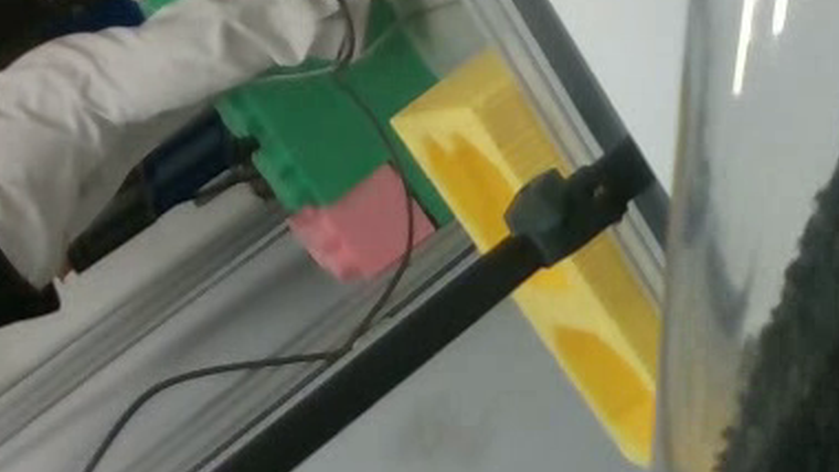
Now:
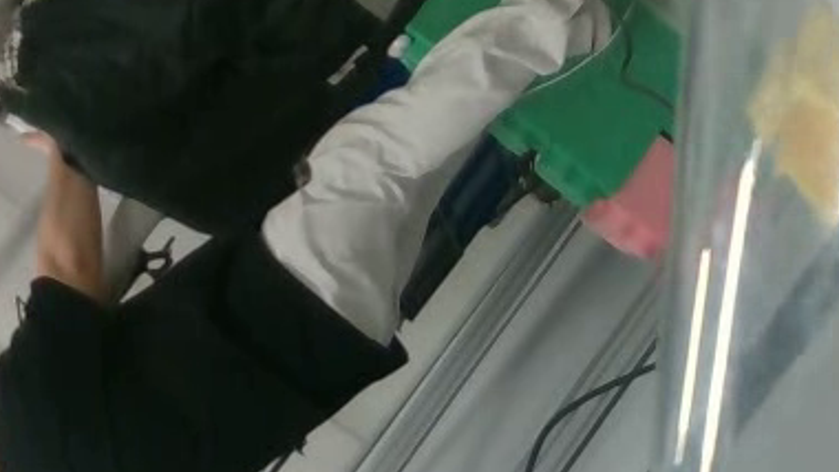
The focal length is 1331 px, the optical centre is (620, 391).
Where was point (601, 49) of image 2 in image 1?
[348, 61]
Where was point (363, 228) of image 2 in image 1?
[45, 157]
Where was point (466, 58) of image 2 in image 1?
[205, 22]
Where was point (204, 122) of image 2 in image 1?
out of view
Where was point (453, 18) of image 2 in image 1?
out of view
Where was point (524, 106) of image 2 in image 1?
[255, 91]
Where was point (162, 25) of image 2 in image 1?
out of view
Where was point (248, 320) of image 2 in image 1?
out of view
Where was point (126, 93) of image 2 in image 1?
out of view
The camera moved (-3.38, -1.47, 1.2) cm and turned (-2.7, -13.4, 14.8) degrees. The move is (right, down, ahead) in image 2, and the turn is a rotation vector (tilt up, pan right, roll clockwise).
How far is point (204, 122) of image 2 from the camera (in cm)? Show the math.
Same point in image 1: out of view, so can't triangulate
Estimated depth ~ 118.7 cm
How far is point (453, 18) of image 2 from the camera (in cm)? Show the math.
Same point in image 1: out of view, so can't triangulate
Estimated depth ~ 224.4 cm
